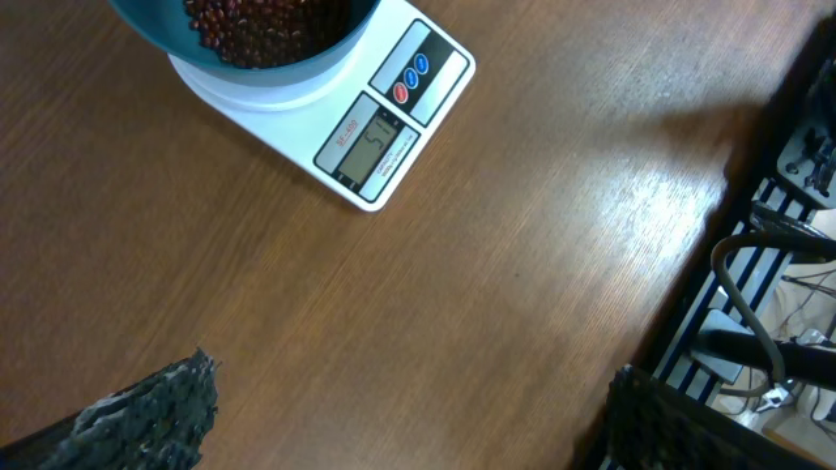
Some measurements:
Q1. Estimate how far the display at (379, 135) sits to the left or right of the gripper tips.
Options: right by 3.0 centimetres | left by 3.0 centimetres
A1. left by 3.0 centimetres

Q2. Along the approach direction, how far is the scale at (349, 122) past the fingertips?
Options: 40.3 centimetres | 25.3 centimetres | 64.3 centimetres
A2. 25.3 centimetres

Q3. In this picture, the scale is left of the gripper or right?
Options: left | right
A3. left

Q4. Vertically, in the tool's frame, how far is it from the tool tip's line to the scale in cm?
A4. Up by 0.9 centimetres

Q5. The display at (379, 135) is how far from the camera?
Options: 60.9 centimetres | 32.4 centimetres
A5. 32.4 centimetres

